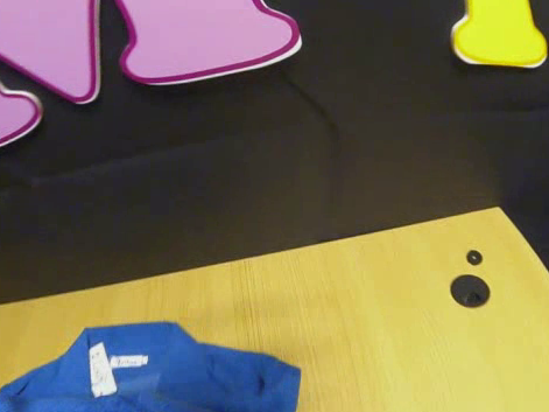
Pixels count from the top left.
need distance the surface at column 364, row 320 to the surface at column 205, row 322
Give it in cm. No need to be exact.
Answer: About 20 cm, straight-line.
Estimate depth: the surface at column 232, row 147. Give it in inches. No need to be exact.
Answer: 14 in.
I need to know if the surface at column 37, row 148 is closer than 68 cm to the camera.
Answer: Yep
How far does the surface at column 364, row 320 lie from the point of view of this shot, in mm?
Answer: I'd estimate 423 mm.
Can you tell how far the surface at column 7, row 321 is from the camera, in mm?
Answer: The camera is 495 mm from the surface at column 7, row 321.
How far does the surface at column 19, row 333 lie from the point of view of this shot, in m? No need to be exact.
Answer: Close to 0.47 m.
